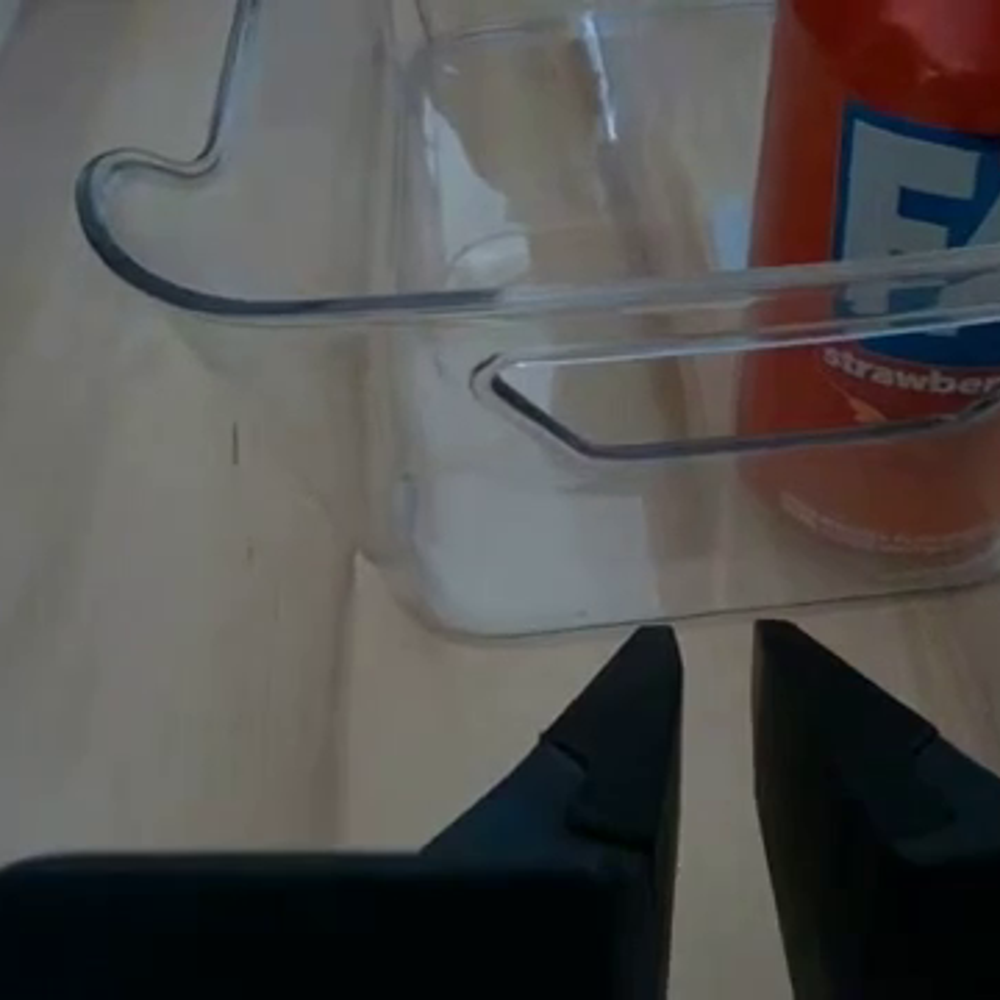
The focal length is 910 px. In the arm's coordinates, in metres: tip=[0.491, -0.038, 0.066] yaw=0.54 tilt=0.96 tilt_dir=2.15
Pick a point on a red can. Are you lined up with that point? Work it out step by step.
Red can: at (981, 120)
Going straight down, the gripper lands at: (684, 819)
Offset right in the picture ≈ 0.037 m
Offset up in the picture ≈ 0.052 m
Picture right, in the arm's axes = (cos(yaw), sin(yaw)) = (cos(0.54), sin(0.54)) = (0.858, 0.514)
Picture up, in the arm's axes = (-sin(yaw), cos(yaw)) = (-0.514, 0.858)
Move = offset right * picture right + offset up * picture up = 0.037 * (0.858, 0.514) + 0.052 * (-0.514, 0.858) = (0.005, 0.064) m
Target = tip + move = (0.491, -0.038) + (0.005, 0.064) = (0.496, 0.026) m
Length of the move = sqrt(0.005^2 + 0.064^2) = 0.064 m
Lined up (within 0.02 m)? 0.064 >= 0.02, so no
